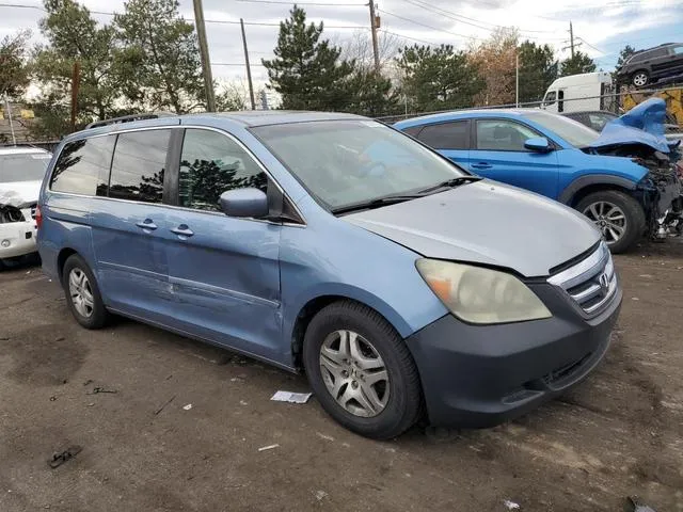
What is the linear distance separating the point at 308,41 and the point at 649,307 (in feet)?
100

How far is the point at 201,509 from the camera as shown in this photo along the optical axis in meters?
2.57

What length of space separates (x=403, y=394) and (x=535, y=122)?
506 centimetres

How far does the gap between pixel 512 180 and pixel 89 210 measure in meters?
4.62

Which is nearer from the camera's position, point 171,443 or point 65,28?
point 171,443

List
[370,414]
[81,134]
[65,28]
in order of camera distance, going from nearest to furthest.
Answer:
1. [370,414]
2. [81,134]
3. [65,28]

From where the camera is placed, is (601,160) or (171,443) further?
(601,160)

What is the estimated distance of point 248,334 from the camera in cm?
340

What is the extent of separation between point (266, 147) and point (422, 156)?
1.24 m

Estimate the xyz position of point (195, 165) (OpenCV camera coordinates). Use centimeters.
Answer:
(-96, -59, 375)

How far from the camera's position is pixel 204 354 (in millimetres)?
4273

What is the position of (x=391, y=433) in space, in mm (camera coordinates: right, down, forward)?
(248, 887, 2852)

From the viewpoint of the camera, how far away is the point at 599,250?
10.2 ft

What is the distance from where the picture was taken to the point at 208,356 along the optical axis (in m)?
4.22

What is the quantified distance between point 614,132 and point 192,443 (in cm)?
576

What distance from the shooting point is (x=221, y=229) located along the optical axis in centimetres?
340

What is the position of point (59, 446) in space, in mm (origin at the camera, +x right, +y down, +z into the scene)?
(-1576, 1064, 3189)

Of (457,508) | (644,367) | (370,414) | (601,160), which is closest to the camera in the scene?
(457,508)

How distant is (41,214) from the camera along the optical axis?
17.0 ft

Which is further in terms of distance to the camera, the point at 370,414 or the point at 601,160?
the point at 601,160

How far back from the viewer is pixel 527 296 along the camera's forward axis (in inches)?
101

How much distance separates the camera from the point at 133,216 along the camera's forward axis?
4043 mm

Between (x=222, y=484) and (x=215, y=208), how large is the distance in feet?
5.31
